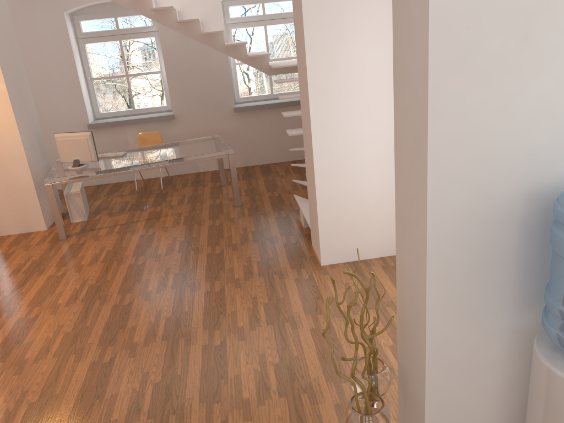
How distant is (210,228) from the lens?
572cm

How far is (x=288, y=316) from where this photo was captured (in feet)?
12.5

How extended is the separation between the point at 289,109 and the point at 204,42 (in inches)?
71.0

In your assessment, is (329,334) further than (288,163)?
No

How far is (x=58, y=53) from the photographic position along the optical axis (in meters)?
7.29

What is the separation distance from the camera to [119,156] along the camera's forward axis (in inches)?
251

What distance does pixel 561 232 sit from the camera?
5.30 ft

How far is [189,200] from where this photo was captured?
678 cm

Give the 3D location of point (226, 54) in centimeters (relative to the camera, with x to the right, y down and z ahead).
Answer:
(-79, -223, 695)

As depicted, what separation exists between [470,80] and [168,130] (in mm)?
6748

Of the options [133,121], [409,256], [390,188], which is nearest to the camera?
[409,256]

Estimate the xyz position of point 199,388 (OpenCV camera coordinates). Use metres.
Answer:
(-0.53, 1.14, 3.14)

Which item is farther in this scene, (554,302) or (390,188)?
(390,188)

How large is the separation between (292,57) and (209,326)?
18.1ft

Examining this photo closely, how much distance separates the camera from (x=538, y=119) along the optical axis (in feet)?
5.65

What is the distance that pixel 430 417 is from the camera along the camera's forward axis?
2.13 meters

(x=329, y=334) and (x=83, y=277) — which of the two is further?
(x=83, y=277)

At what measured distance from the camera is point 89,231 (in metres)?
6.04

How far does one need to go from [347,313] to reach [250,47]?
8444 mm

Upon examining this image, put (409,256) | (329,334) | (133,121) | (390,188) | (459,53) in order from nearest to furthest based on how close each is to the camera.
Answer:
(459,53) → (409,256) → (329,334) → (390,188) → (133,121)

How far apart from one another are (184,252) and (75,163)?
2026 mm

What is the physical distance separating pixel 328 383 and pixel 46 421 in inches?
68.8

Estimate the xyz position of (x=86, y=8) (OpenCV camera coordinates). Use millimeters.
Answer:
(-2984, -3093, 7443)
